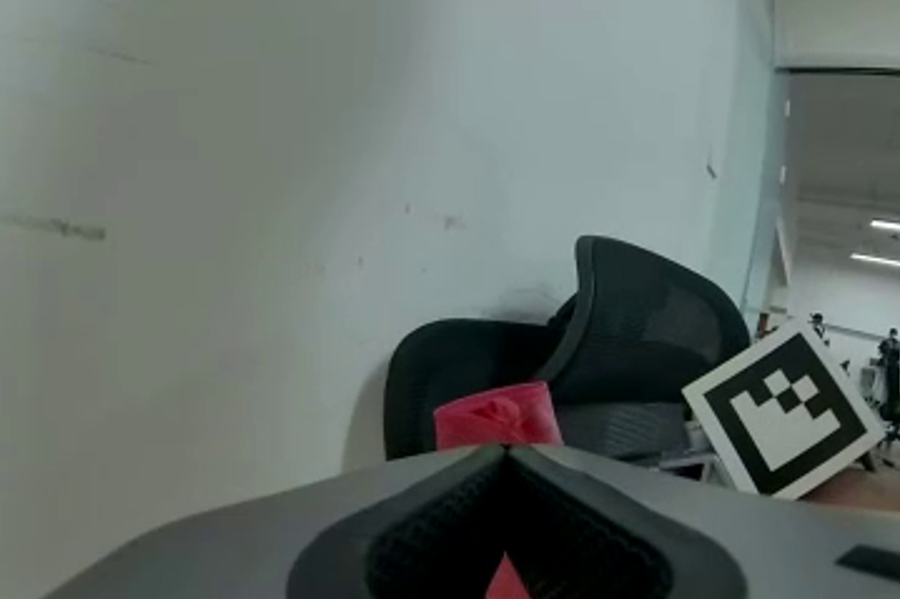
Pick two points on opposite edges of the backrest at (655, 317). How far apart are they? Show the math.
Actual size ≈ 16.9 cm
Edge pixels: (631, 402), (671, 262)
Size in pixels = √((671 - 631)² + (402 - 262)²) = 146 px
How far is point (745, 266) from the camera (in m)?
1.221
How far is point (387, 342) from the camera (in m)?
0.307
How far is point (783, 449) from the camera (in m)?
0.123
